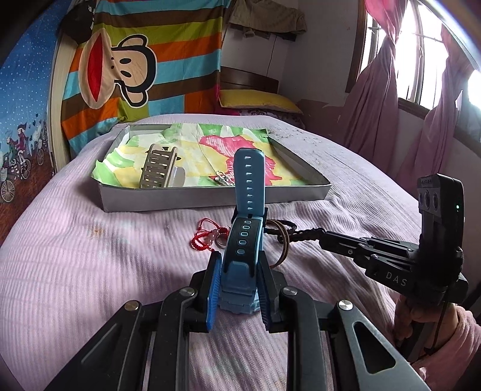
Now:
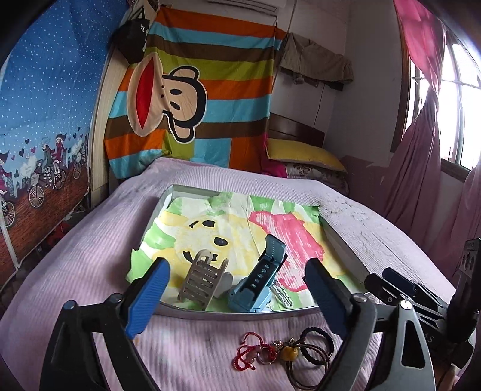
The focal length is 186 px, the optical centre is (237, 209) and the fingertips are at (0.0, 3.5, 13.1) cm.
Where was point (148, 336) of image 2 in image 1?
[110, 225]
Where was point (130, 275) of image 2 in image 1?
[95, 174]
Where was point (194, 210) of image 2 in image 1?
[149, 142]
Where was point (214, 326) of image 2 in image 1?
[171, 216]
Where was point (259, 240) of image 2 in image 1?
[210, 156]
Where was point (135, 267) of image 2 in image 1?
[99, 171]
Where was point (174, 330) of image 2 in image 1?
[135, 220]
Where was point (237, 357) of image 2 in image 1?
[195, 238]
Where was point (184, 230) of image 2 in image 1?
[141, 155]
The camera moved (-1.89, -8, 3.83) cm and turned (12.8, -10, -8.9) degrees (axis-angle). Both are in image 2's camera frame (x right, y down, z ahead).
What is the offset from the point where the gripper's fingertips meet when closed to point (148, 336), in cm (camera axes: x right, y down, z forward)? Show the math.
Same point in image 1: (110, 225)
Lens distortion: too large to triangulate
Estimated depth ≈ 12.3 cm
Right of the camera ≈ -8.0 cm
Down from the camera ≈ 11.3 cm
Offset = (right, down, depth) − fingertips = (-8.0, 11.3, 12.3) − (0.0, 3.5, 13.1) = (-8.0, 7.8, -0.8) cm
Would closing now pinch that exact spot? no
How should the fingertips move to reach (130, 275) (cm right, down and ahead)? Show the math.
Same point in image 1: (95, 174)
Lens distortion: too large to triangulate
Estimated depth ≈ 13.8 cm
Right of the camera ≈ -9.6 cm
Down from the camera ≈ 5.8 cm
Offset = (right, down, depth) − fingertips = (-9.6, 5.8, 13.8) − (0.0, 3.5, 13.1) = (-9.6, 2.3, 0.7) cm
Would closing now pinch that exact spot? no
